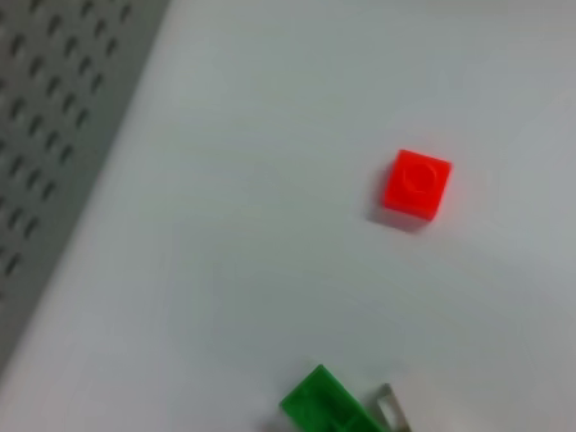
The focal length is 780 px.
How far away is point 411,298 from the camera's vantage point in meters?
0.222

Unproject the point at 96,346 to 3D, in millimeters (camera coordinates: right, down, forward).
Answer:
(-55, 38, 224)

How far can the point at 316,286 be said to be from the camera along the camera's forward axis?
0.736 ft

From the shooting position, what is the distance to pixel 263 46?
0.241 metres

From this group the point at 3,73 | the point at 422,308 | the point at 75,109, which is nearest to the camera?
the point at 3,73

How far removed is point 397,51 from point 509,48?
33mm

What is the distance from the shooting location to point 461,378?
21.7 cm

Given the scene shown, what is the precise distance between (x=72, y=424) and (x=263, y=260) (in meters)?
0.072

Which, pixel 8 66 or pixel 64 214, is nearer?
pixel 8 66

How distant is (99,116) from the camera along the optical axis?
208mm

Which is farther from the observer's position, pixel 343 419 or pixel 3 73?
pixel 343 419

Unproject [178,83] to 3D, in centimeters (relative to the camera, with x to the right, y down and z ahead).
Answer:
(-3.3, -4.1, 24.0)

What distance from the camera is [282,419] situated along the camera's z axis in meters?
0.217

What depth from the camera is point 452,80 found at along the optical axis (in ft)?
0.773

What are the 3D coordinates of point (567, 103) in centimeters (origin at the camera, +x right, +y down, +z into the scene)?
(8.0, -3.2, 23.2)

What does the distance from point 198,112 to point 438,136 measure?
7.2cm

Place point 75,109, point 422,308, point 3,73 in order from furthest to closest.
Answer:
point 422,308, point 75,109, point 3,73

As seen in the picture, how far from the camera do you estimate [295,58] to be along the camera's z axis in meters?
0.240

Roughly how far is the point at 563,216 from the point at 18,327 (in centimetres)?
15.4

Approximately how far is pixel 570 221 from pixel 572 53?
0.050 metres

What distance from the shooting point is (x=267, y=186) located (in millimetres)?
232

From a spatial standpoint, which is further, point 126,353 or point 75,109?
point 126,353
